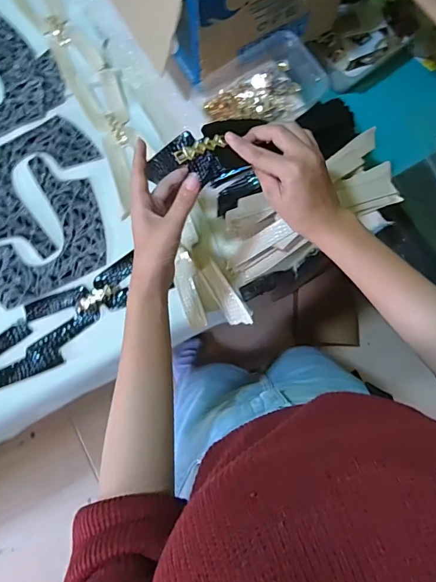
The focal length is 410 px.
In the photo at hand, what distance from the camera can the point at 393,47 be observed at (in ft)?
2.216

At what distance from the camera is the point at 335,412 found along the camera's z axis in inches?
11.88

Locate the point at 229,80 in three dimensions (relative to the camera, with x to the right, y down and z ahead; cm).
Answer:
(1.7, -31.3, 56.9)

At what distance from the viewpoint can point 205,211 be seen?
0.572 metres

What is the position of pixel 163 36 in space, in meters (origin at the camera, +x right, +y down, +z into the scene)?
(-0.068, -0.315, 0.466)

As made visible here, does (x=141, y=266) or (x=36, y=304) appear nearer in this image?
(x=141, y=266)

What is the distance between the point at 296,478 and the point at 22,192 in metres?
0.518

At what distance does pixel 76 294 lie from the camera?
1.831 ft

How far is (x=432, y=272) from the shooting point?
66.4cm

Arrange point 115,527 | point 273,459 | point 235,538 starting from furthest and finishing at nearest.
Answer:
point 115,527 → point 273,459 → point 235,538

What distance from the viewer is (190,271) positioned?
1.832 feet

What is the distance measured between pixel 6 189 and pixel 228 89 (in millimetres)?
354

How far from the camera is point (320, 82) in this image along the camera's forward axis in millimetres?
544

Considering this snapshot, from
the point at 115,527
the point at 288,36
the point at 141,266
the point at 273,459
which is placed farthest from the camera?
the point at 288,36

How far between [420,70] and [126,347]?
75.0 centimetres

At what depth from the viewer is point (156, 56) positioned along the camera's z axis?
0.495 m

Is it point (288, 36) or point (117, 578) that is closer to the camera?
point (117, 578)

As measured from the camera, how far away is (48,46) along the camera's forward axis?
602 millimetres

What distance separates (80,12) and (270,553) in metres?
0.743

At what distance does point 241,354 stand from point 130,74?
0.881 metres

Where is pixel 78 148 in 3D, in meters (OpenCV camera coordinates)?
(-0.204, -0.210, 0.570)

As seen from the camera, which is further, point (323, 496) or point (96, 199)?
point (96, 199)

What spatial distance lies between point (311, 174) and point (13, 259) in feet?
1.393
